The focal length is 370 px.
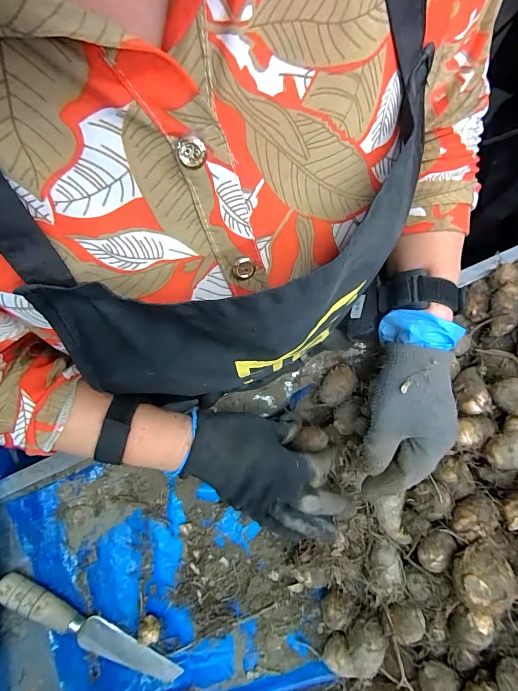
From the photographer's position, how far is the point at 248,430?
0.34 m

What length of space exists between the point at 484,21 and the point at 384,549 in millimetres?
416

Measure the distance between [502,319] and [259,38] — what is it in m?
0.40

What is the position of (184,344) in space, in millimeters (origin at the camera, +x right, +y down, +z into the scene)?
(-42, -1, 206)

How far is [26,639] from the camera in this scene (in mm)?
402

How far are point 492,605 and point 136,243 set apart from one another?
0.38m

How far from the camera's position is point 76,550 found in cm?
41.0

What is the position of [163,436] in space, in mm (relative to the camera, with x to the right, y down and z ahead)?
(-81, 77, 312)

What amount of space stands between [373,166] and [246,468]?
24.7 centimetres

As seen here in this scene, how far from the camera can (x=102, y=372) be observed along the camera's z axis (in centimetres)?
22.2

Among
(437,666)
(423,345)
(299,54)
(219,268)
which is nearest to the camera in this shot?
(299,54)

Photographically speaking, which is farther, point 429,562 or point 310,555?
point 310,555

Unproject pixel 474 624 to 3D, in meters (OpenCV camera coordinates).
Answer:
(0.183, 0.237, 0.313)

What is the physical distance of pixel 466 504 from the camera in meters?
0.35

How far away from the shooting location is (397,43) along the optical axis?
157 mm

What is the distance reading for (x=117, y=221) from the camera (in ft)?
0.53

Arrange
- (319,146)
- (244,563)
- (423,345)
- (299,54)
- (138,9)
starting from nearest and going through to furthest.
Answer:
1. (138,9)
2. (299,54)
3. (319,146)
4. (423,345)
5. (244,563)

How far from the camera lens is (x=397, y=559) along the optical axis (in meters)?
0.36

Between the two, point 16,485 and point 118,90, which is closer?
point 118,90

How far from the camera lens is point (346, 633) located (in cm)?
35.7

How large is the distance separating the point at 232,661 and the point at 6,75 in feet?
1.66

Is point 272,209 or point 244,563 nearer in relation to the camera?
point 272,209

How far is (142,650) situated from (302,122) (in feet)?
1.63
